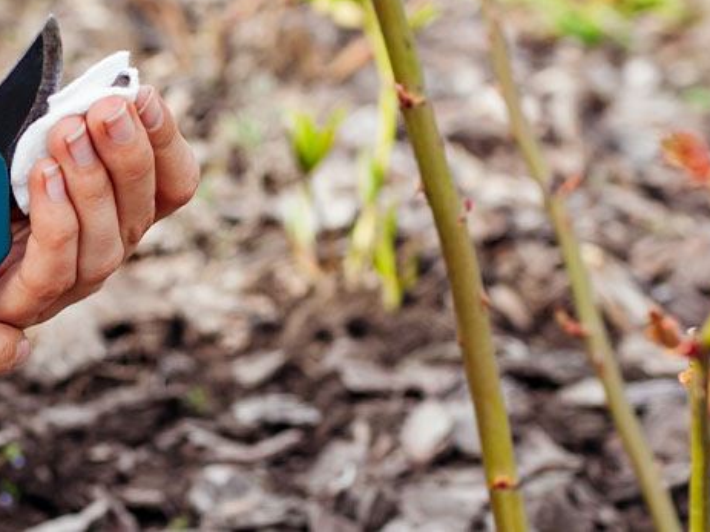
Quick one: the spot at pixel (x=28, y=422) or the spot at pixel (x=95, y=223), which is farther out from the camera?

spot at pixel (x=28, y=422)

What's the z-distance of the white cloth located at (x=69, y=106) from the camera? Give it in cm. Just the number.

58

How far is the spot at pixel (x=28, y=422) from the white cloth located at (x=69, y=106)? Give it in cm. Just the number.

35

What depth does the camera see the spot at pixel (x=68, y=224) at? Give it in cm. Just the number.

59

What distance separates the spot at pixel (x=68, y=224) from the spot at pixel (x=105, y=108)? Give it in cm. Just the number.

4

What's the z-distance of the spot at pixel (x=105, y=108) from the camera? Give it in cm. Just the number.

57

